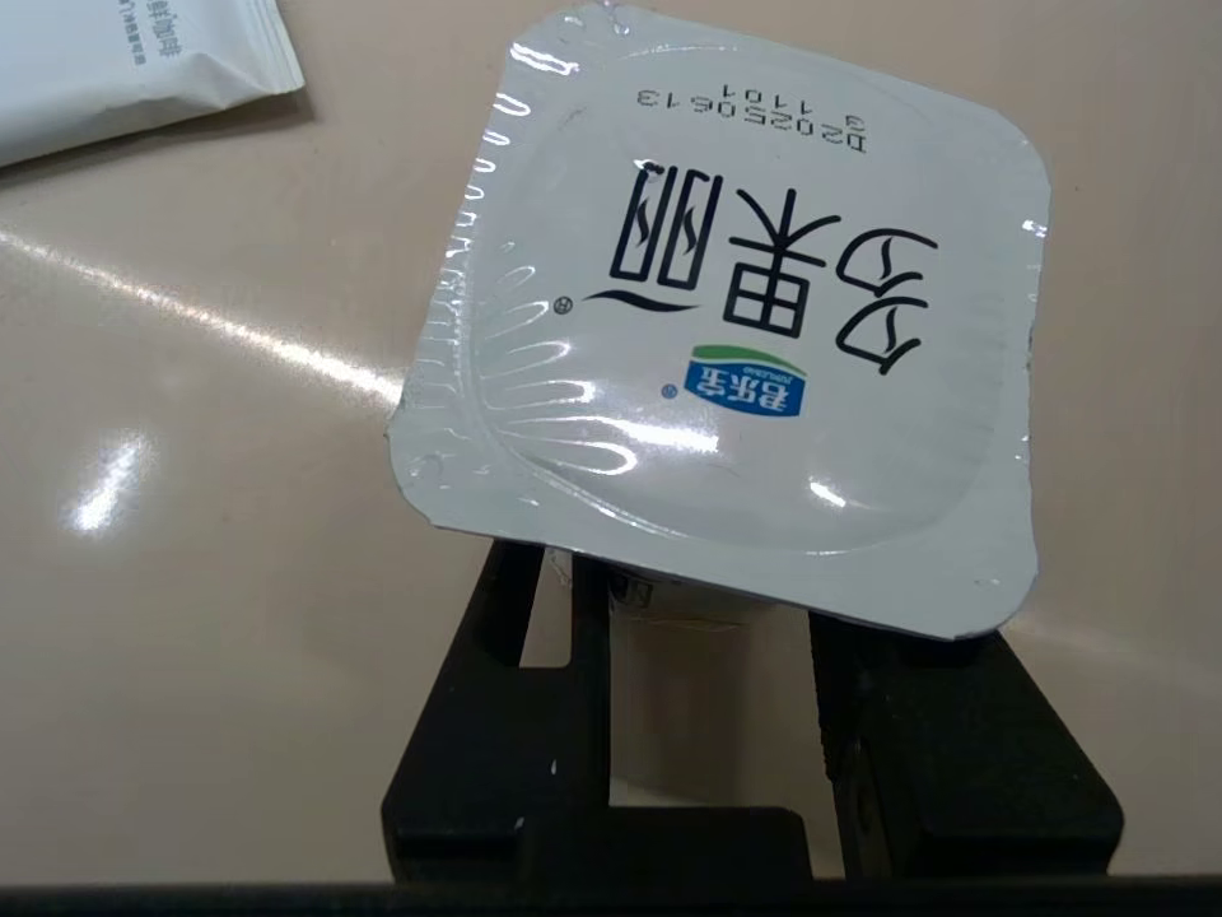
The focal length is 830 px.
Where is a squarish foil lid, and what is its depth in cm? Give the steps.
Location: (755, 330)
Edge pixels: (449, 247), (1028, 380)
Size in pixels = √((1028 − 449)² + (380 − 247)²) = 594 px
Real size ≈ 6.2 cm
Depth = focal length × real size ÷ size in pixels = 830 × 6.2 ÷ 594 = 8.7 cm
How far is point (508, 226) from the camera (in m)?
0.087
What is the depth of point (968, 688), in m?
0.082
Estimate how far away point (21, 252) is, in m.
0.152
